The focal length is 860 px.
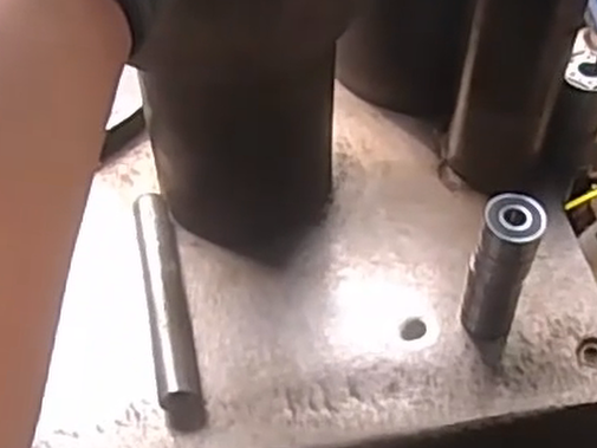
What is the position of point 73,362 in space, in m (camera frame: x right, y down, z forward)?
(-0.126, 0.078, 0.493)

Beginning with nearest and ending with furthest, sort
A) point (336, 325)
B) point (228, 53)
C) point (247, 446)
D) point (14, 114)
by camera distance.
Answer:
1. point (14, 114)
2. point (228, 53)
3. point (247, 446)
4. point (336, 325)

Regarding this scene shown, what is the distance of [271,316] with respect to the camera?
1.674ft

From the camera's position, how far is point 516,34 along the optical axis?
482 mm

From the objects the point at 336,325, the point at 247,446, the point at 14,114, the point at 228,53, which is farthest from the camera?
the point at 336,325

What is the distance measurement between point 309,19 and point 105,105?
0.446ft

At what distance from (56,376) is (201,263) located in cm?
10.7

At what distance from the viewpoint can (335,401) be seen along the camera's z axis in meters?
0.474

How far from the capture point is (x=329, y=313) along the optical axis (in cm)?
51.1

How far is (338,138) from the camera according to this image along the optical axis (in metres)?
0.598

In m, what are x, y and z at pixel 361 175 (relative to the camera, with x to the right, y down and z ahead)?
(0.042, -0.033, 0.578)

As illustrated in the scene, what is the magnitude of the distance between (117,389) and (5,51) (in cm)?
27.3

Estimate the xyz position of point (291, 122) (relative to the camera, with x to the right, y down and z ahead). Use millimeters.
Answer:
(-4, -53, 453)

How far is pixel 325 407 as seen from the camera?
47.2 cm

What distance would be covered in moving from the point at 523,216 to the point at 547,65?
107 mm

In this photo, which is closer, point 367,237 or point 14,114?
point 14,114

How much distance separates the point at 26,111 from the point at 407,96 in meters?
0.388

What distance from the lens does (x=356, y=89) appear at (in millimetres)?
623

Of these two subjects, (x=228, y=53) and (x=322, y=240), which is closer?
(x=228, y=53)

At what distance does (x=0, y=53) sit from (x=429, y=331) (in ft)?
1.045

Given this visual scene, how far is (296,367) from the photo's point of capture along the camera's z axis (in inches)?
19.24

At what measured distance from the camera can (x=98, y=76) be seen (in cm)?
29.2

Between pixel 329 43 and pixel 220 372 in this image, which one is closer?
pixel 329 43
